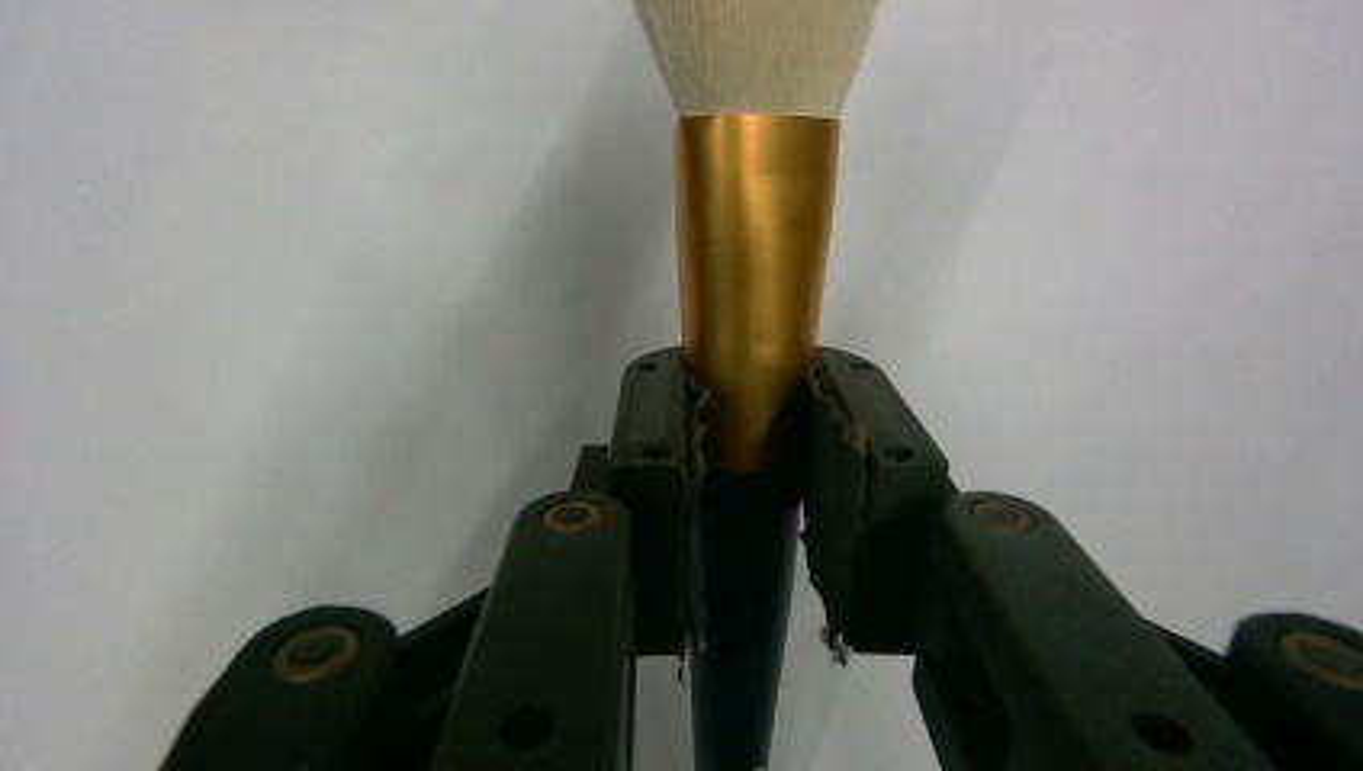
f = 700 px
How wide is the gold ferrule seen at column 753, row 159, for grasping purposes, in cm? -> Approx. 1.7 centimeters
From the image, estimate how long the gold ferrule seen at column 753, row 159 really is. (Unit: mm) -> Approx. 42 millimeters
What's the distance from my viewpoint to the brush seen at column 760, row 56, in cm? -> Approx. 7.2 centimeters
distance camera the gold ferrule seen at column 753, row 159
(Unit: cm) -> Approx. 7.5 centimeters
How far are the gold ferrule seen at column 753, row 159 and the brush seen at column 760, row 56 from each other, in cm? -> Approx. 1.0 centimeters
